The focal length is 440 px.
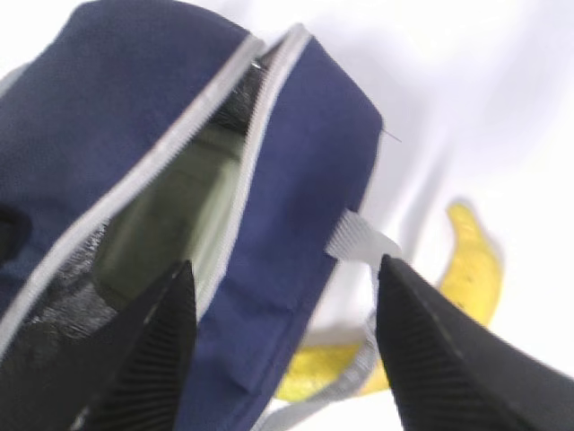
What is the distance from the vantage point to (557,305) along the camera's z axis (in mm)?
250

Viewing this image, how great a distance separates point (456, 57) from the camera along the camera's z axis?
286mm

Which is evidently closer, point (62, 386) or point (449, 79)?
point (62, 386)

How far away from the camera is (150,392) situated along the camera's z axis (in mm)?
85

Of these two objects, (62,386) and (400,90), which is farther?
(400,90)

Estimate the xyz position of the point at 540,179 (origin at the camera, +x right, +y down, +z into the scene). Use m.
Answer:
(0.146, -0.012, 0.257)

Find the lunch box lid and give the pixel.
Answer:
(300, 135)

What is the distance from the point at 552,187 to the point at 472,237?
0.052 metres

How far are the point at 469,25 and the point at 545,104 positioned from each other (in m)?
0.070

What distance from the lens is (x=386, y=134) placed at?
11.82 inches

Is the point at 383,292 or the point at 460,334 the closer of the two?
the point at 460,334

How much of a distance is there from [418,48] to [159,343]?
10.63 inches

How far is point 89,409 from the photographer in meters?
0.060

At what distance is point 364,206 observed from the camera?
0.989 feet

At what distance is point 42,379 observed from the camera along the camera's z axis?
0.069 m

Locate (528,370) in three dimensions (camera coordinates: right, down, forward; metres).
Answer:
(0.038, 0.027, 0.070)

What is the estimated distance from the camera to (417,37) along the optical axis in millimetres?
299

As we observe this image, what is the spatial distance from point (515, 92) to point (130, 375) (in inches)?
10.58
